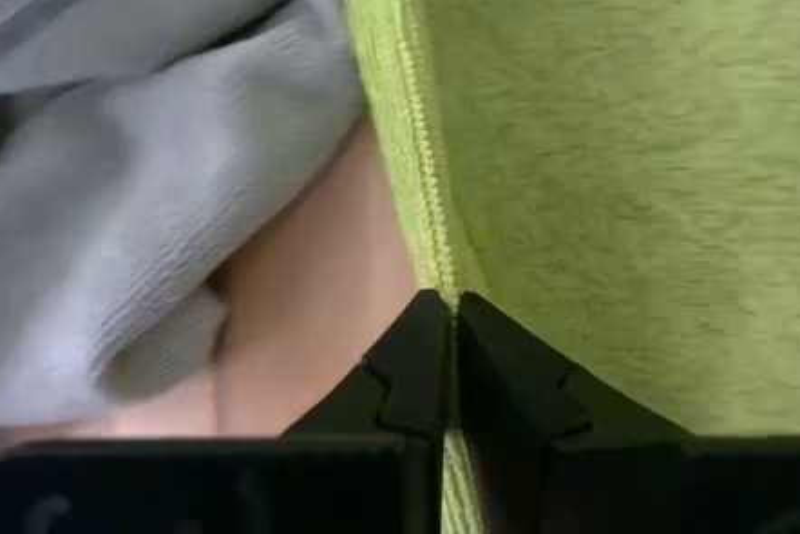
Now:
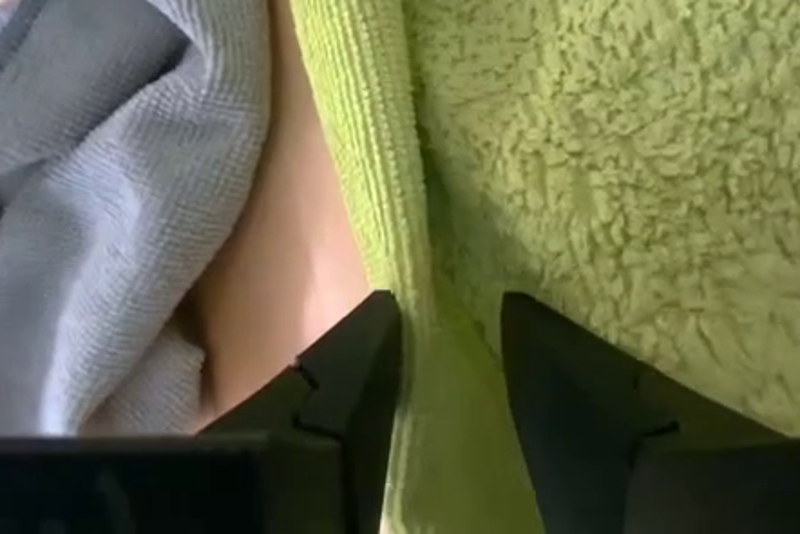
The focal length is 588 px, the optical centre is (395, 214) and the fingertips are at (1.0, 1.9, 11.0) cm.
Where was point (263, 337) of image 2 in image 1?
[292, 310]
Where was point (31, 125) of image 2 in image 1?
[124, 38]
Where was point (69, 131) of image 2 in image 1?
[158, 55]
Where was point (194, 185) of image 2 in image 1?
[288, 149]
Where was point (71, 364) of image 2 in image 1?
[109, 299]
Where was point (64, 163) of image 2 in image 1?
[134, 88]
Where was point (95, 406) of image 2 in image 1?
[124, 345]
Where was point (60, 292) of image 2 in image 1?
[87, 218]
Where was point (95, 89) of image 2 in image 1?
[198, 23]
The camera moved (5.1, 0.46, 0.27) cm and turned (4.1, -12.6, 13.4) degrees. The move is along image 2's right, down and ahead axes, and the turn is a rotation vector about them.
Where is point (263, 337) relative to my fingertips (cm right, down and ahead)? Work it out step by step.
Match in image 1: (292, 310)
Lens distortion: small
Corrected for the turn = (292, 310) rotated by (-4.1, 12.6, -13.4) degrees = (451, 359)
Shift in x = 451 − 263 = 188 px
Pixels from centre = 451 − 395 = 56 px
Depth = (focal length × move right − pixels from centre × move ahead) ÷ shift = (588 × 5.1 − 56 × 0.27) ÷ 188 = (2998.8 − 15.12) ÷ 188 = 2983.68 ÷ 188 = 15.9 cm
Right of the camera = (x − centre x) × depth ÷ focal length = (263 − 395) × 15.9 ÷ 588 = -3.6 cm
Down from the camera = (y − centre y) × depth ÷ focal length = (337 − 214) × 15.9 ÷ 588 = 3.3 cm
From the fingertips = (right, down, depth) − fingertips = (-3.6, 3.3, 15.9) − (1.0, 1.9, 11.0) = (-4.6, 1.4, 4.9) cm
Between the fingers? no
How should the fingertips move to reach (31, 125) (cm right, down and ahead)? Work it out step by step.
Match in image 1: (124, 38)
Lens distortion: small
Corrected for the turn = (124, 38) rotated by (-4.1, 12.6, -13.4) degrees = (245, 141)
Shift in x = 245 − 31 = 214 px
Pixels from centre = 245 − 395 = -150 px
Depth = (focal length × move right − pixels from centre × move ahead) ÷ shift = (588 × 5.1 − (-150) × 0.27) ÷ 214 = (2998.8 − (-40.5)) ÷ 214 = 3039.3 ÷ 214 = 14.2 cm
Right of the camera = (x − centre x) × depth ÷ focal length = (31 − 395) × 14.2 ÷ 588 = -8.8 cm
Down from the camera = (y − centre y) × depth ÷ focal length = (125 − 214) × 14.2 ÷ 588 = -2.1 cm
From the fingertips = (right, down, depth) − fingertips = (-8.8, -2.1, 14.2) − (1.0, 1.9, 11.0) = (-9.8, -4.0, 3.2) cm
Between the fingers? no
